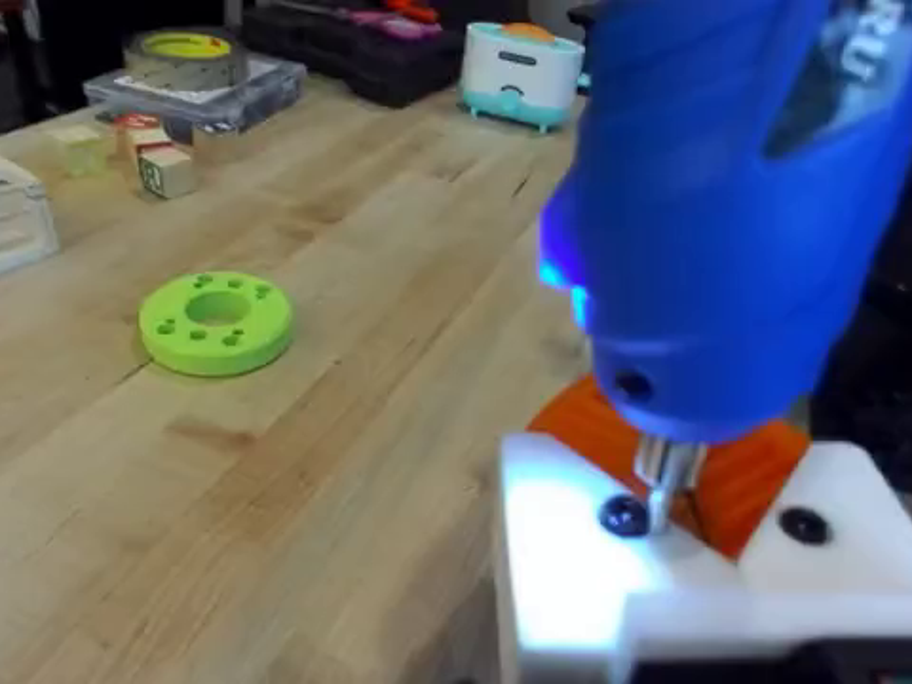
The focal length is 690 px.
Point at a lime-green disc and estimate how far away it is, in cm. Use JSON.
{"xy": [215, 320], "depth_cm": 43.8}
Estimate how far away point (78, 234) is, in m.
0.502
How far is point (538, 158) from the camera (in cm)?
73.8
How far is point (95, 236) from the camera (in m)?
0.503
